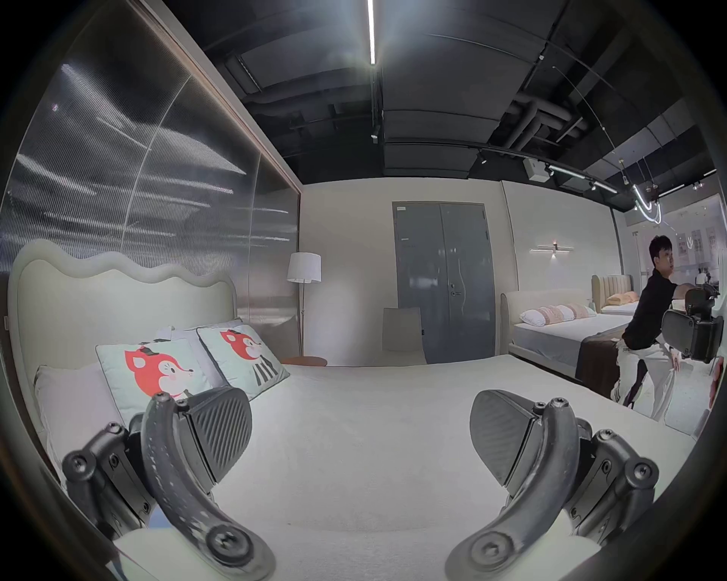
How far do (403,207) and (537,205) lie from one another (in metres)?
2.41

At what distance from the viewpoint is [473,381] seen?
905 millimetres

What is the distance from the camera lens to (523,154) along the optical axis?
2.00 m

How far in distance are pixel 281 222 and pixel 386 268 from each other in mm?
1491

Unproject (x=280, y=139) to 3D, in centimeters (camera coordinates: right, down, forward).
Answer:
(-144.5, -262.1, 295.0)

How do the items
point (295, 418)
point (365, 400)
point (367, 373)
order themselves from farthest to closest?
point (367, 373) → point (365, 400) → point (295, 418)

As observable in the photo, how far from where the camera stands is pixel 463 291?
9.223 ft

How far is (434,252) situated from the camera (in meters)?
2.86

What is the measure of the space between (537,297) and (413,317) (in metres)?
2.13

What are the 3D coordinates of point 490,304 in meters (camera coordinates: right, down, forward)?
(1.827, 0.204, 2.769)

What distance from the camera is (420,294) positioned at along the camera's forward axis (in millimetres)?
2857

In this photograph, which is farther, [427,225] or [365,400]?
[427,225]

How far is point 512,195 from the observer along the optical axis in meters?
2.76

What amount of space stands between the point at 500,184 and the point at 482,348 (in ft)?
8.72

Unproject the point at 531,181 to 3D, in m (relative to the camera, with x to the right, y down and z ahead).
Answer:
(3.033, -1.965, 2.787)

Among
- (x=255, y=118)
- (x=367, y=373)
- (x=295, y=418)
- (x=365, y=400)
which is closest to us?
(x=295, y=418)

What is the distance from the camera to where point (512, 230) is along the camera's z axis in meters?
2.75

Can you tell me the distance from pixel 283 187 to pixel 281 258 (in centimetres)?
96.1

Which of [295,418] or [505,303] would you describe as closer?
[295,418]

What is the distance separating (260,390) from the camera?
2.794ft

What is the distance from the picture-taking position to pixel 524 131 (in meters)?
2.18

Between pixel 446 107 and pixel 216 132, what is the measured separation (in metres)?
2.10
